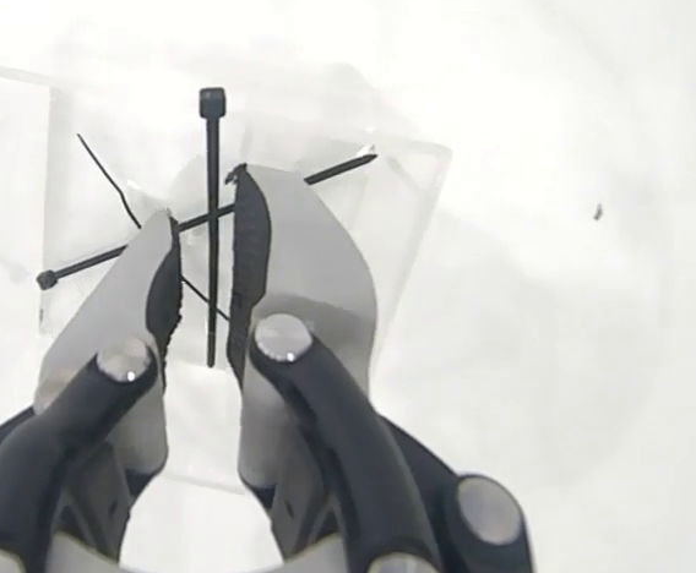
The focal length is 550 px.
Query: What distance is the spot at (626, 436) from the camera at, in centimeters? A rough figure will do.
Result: about 20 centimeters
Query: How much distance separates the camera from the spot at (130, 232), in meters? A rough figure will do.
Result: about 0.15 meters
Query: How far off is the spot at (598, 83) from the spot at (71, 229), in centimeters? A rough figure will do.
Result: about 14 centimeters
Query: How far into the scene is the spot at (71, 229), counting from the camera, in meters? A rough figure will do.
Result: about 0.15 meters
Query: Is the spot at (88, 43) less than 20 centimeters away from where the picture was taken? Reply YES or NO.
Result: YES
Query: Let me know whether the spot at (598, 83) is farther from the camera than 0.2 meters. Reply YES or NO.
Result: NO
